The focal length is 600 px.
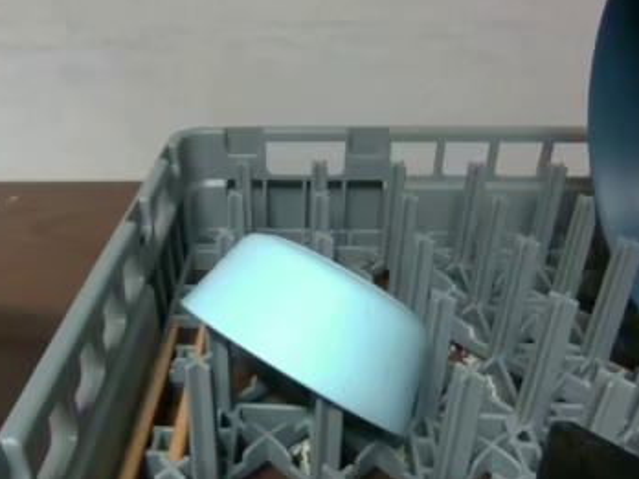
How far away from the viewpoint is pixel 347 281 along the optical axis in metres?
0.241

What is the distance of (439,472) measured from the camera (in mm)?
261

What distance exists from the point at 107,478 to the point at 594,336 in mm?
277

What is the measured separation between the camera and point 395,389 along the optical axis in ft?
0.795

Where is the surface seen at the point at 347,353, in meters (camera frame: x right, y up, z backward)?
(0.010, -0.043, -0.230)

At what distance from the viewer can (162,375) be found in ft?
1.078

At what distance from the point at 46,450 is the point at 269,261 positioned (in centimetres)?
11.1

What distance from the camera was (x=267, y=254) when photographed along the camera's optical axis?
0.251 meters

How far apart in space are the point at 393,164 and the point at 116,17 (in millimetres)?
297

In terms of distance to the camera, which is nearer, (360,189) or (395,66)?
(360,189)

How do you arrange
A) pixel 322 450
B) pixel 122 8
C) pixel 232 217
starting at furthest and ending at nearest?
pixel 122 8 > pixel 232 217 > pixel 322 450

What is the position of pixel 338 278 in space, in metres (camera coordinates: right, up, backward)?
(0.007, -0.015, -0.241)

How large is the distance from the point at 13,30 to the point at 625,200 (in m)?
0.526

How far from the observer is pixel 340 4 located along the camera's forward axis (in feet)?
1.800

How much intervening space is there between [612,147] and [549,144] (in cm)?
9.6

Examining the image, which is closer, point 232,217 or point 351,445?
point 351,445

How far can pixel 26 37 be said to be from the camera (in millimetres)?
542

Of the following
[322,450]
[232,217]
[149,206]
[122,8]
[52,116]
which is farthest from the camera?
[52,116]

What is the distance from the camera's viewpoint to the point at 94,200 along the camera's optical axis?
0.571m

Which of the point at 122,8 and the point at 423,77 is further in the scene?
the point at 423,77

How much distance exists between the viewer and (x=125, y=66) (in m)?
0.560

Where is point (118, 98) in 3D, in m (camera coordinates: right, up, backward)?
(-0.199, 0.140, -0.573)

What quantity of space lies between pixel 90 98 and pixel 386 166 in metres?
0.307
